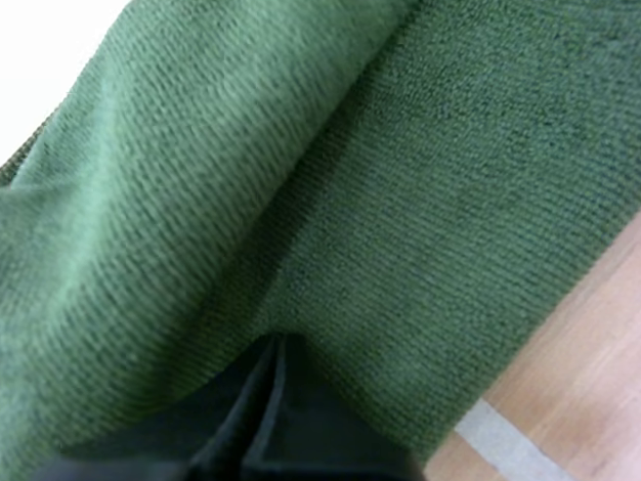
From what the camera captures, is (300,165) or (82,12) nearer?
(300,165)

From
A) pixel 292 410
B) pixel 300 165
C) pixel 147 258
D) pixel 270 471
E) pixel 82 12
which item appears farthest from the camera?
pixel 82 12

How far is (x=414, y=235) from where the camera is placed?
0.101m

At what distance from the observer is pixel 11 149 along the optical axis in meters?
0.188

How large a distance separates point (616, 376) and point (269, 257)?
3.72 inches

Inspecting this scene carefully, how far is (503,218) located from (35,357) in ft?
0.375

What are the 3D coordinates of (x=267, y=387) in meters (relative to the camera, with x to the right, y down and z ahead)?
(-0.012, 0.033, 0.087)

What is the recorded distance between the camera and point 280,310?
112 mm

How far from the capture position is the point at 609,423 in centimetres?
9.6

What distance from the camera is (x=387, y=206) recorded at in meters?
0.104

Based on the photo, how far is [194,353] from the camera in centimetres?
10.7

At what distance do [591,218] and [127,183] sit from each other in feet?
0.346

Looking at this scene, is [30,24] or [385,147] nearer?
[385,147]

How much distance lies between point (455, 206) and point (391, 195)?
16 mm

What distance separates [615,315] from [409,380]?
2.18 inches

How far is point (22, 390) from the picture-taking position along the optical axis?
9.3cm

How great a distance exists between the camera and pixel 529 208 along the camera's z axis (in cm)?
9.0

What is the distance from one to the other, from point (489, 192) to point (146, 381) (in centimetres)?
9.4

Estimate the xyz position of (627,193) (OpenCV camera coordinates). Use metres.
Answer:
(0.066, -0.010, 0.084)

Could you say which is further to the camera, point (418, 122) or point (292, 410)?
point (418, 122)

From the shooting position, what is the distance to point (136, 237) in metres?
0.091

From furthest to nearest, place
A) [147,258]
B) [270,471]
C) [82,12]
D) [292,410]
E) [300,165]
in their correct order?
[82,12] → [300,165] → [147,258] → [292,410] → [270,471]

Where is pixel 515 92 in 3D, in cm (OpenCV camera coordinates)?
(4.8, -3.6, 9.6)
